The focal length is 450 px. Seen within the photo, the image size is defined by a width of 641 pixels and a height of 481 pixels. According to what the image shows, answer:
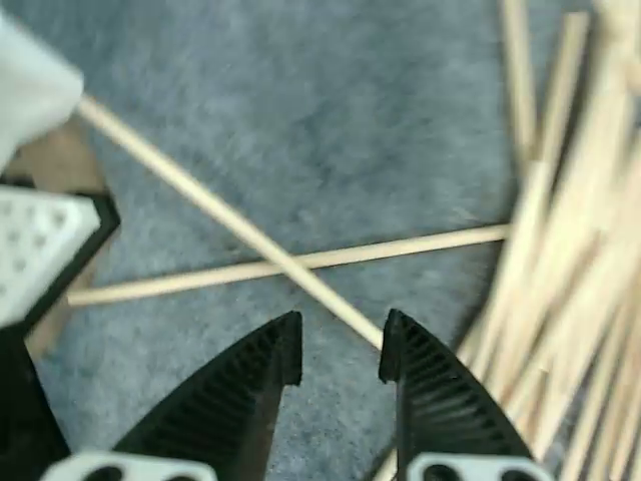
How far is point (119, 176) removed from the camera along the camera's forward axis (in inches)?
6.61

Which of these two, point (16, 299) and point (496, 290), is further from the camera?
point (496, 290)

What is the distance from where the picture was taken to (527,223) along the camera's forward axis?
0.580 ft

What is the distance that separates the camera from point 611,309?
7.14 inches

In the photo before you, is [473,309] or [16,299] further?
[473,309]

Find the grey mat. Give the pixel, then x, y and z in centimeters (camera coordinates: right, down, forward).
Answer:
(300, 99), at (-1.2, -5.4, 17.3)

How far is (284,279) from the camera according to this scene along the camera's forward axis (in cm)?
17.3

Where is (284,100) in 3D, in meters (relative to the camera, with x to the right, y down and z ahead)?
(-0.018, -0.054, 0.173)

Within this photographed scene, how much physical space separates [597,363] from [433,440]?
0.135m

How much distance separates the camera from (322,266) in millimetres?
173

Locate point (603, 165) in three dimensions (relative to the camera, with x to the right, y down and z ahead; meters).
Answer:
(0.106, -0.029, 0.178)

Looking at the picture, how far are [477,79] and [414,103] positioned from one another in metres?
0.027

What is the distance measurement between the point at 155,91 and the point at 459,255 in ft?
0.431

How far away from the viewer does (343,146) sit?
174mm

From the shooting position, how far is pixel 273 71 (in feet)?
0.566

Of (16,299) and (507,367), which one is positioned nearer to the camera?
(16,299)

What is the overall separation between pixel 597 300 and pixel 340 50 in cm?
14.0

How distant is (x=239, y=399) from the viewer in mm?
93
